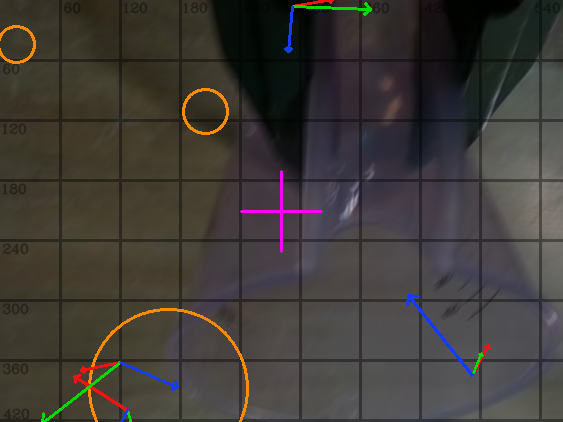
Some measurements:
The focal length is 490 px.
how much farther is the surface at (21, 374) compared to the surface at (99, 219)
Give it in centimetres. around 13.5 cm
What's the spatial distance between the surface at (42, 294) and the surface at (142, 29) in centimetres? around 18.7 cm
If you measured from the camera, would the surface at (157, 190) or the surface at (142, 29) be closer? the surface at (142, 29)
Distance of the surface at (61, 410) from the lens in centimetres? around 44.9 cm
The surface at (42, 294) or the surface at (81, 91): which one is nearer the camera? the surface at (81, 91)
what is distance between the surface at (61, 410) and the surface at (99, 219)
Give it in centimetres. around 29.1 cm
